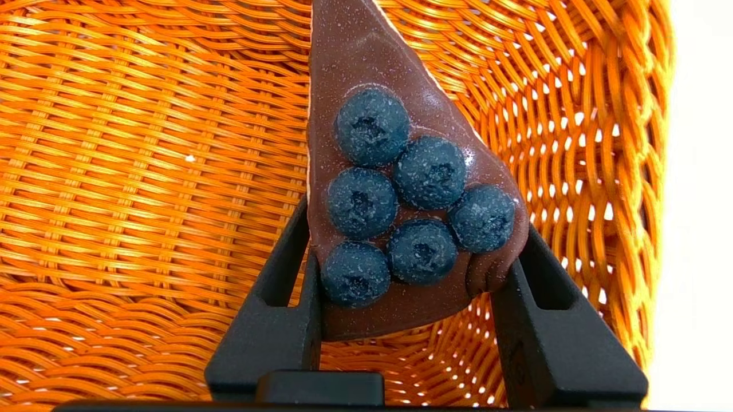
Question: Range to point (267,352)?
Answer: Approx. 7.5cm.

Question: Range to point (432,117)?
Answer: Approx. 9.0cm.

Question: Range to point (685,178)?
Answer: Approx. 20.9cm.

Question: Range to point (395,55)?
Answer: Approx. 9.0cm.

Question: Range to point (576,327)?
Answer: Approx. 7.9cm.

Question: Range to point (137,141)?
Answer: Approx. 16.9cm.

